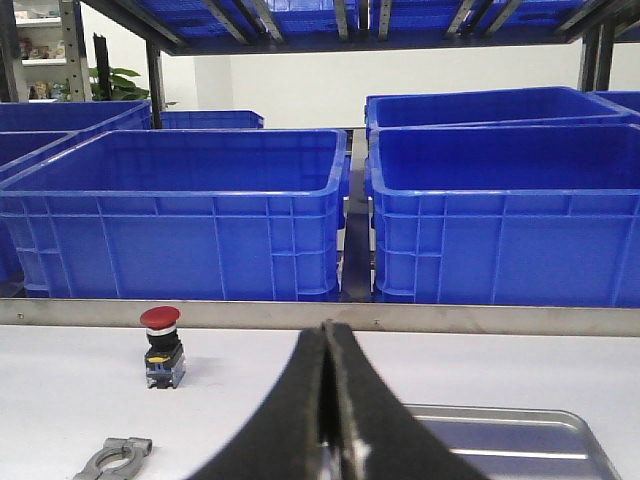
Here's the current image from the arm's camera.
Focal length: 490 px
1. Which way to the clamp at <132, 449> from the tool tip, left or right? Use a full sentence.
In this image, the clamp at <132, 449> sits on the gripper's left.
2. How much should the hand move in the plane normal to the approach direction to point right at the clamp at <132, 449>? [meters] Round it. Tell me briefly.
It's 0.15m to the left and 0.24m down.
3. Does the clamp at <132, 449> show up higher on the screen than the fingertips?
No.
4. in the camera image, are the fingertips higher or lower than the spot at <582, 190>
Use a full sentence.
In the camera image, the fingertips appear lower than the spot at <582, 190>.
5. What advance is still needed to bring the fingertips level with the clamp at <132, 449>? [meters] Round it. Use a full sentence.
The approach-axis offset between the TCP and the clamp at <132, 449> is 0.22m.
